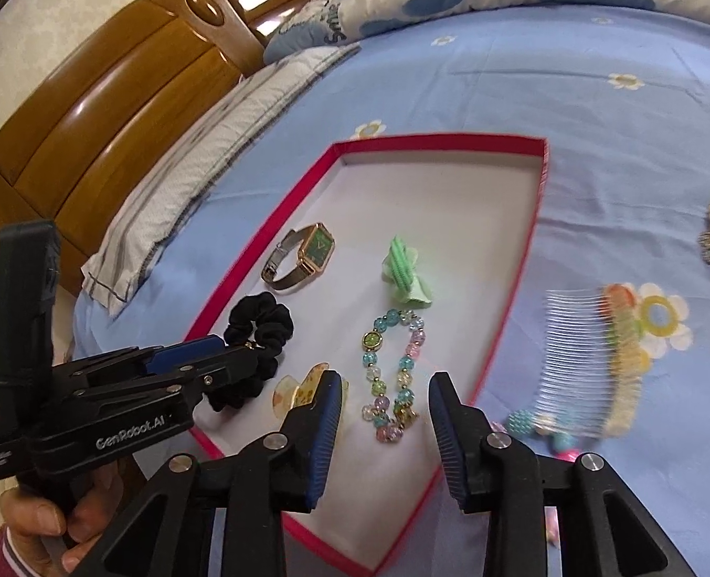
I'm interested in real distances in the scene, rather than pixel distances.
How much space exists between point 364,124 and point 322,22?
58.3 cm

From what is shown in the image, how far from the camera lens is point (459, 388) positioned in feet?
0.495

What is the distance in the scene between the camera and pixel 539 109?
0.795ft

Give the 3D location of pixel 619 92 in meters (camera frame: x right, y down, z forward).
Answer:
(0.269, -0.211, 0.204)

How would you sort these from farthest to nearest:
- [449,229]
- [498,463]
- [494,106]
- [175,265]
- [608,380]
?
[175,265] > [494,106] > [449,229] > [608,380] > [498,463]

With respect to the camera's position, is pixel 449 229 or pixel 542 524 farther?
pixel 449 229

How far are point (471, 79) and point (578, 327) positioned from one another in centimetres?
34.0

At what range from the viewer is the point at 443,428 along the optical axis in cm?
9.5

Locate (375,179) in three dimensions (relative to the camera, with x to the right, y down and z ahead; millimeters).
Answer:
(18, -101, 286)

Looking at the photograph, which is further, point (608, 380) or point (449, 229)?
point (449, 229)

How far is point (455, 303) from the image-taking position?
0.180 m

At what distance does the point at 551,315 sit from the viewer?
148 millimetres

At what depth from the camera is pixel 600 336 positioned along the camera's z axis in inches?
5.01

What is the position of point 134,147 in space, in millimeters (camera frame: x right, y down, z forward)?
(-609, -382, 668)

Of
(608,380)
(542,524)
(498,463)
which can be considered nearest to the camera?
(542,524)

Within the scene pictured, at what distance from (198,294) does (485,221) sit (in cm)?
28.4

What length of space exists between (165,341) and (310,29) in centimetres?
83.6

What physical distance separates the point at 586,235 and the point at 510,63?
0.304 meters

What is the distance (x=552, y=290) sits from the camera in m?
0.156

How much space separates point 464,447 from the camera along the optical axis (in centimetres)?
7.6

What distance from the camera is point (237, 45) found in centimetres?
78.3

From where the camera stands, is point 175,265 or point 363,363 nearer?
point 363,363

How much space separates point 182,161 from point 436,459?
586 millimetres
